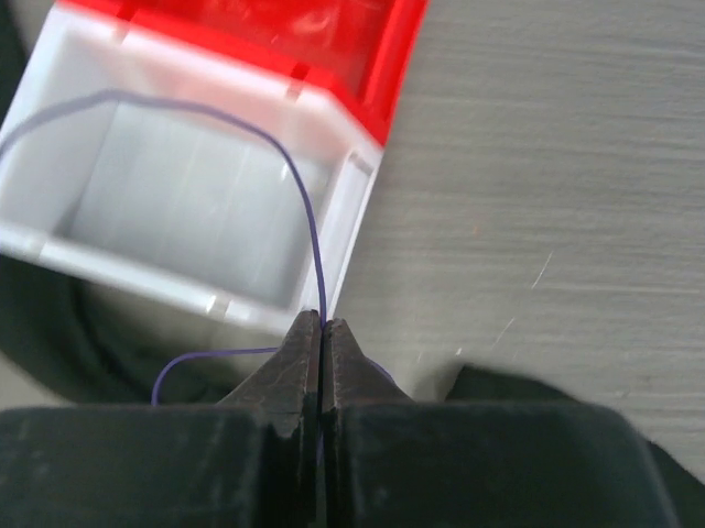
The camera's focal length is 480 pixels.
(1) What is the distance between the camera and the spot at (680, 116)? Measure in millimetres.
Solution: 359 millimetres
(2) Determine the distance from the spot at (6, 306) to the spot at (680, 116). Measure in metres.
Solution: 0.464 metres
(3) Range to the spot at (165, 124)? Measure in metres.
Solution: 0.301 metres
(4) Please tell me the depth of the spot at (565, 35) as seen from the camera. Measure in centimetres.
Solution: 35.3 centimetres
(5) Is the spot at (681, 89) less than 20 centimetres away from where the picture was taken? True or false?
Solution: False
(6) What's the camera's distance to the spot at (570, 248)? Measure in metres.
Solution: 0.334 metres
